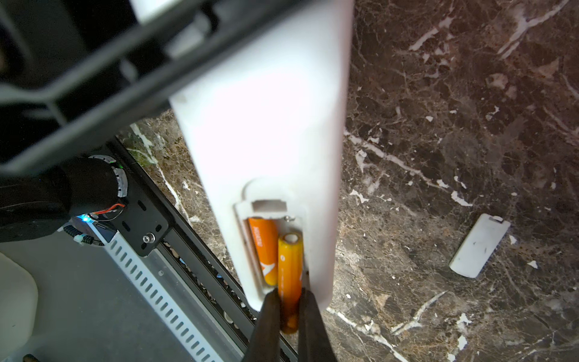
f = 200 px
If you measured the battery at (x=290, y=245) with a tape, what would you get along its longest side? Measure in meters.
In the real world, the longest dimension of the battery at (x=290, y=245) is about 0.044 metres.

